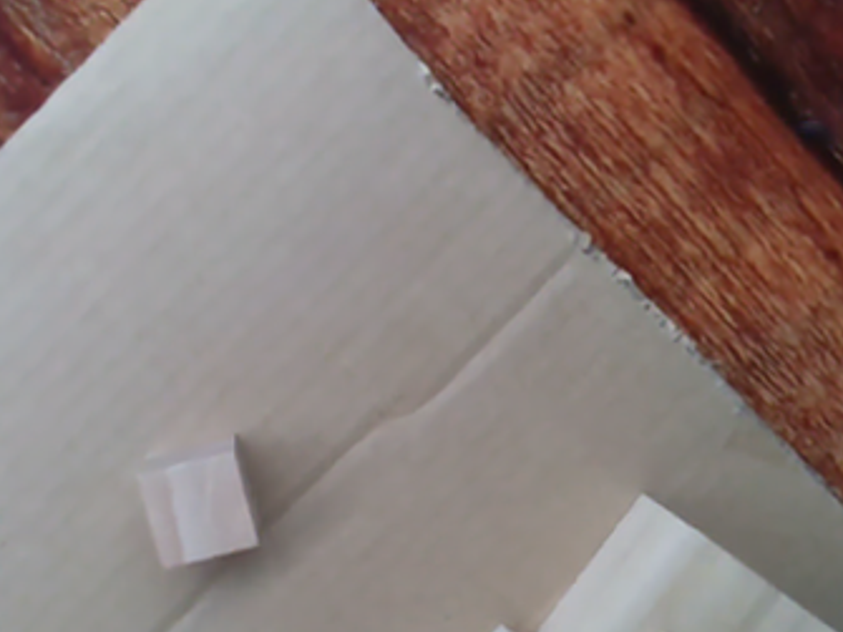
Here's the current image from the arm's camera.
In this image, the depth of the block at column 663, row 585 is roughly 33.4 cm.
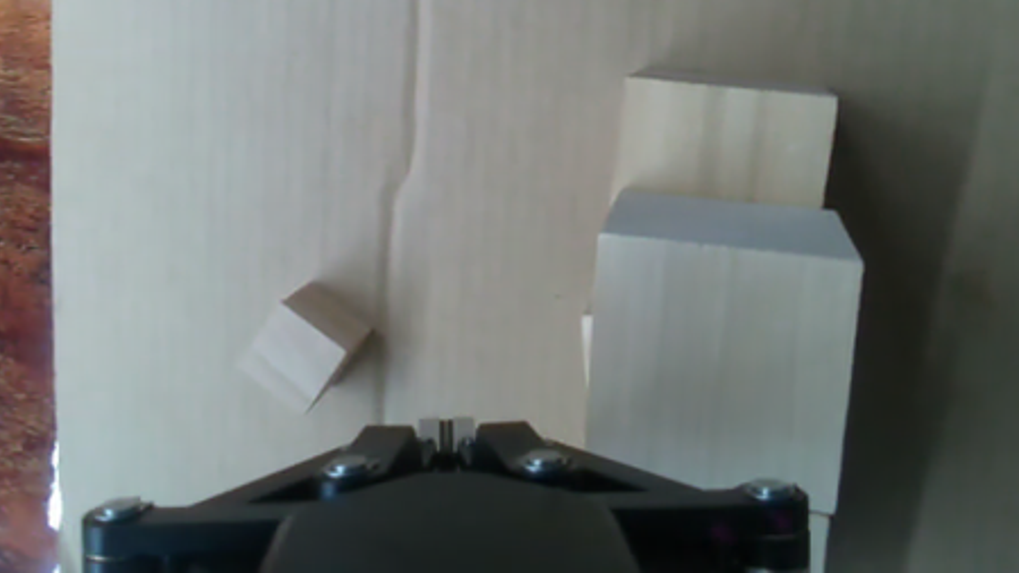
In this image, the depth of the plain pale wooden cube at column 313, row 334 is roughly 36.0 cm.
